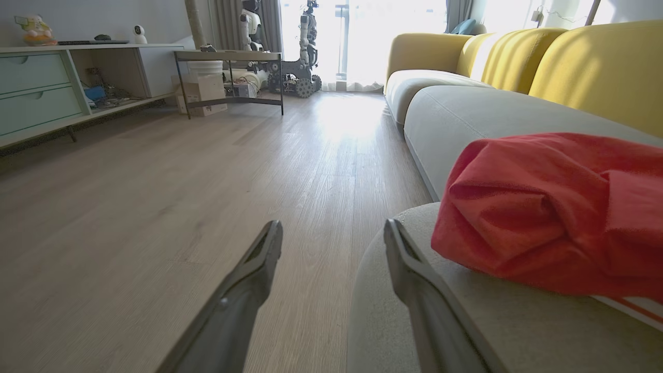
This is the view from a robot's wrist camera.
### Which is closer to the camera if you compare the spot at (137, 112) and the spot at (485, 215)?
A) the spot at (485, 215)
B) the spot at (137, 112)
A

### Next: depth of the spot at (563, 16) minus depth of the spot at (350, 214).
A) 0.85 metres
B) 1.23 metres
C) 0.40 metres
D) 0.59 metres
D

### Which has the larger depth value, the spot at (43, 325) or the spot at (212, 23)?
A) the spot at (43, 325)
B) the spot at (212, 23)
B

